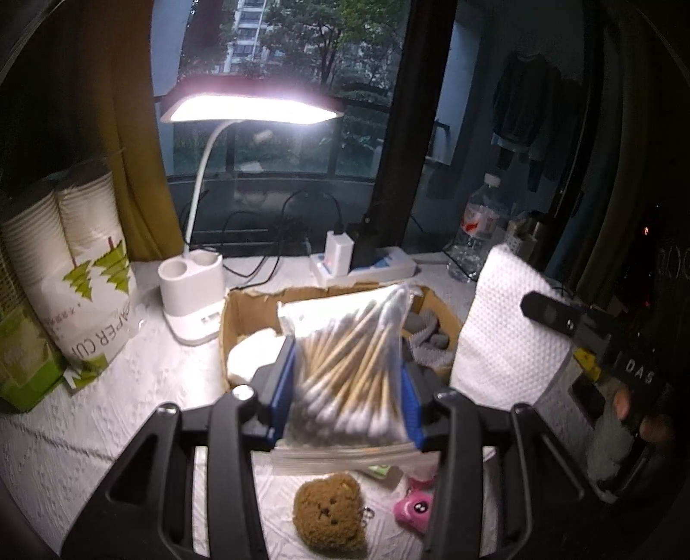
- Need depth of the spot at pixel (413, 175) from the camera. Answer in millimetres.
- Its depth is about 511 mm.
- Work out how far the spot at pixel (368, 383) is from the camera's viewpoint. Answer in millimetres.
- Around 106 mm.
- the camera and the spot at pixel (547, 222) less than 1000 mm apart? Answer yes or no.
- Yes
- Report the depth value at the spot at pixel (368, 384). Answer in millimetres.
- Roughly 106 mm.
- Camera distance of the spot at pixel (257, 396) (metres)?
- Roughly 0.078 m from the viewpoint.
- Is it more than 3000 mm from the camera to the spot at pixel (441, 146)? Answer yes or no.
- No
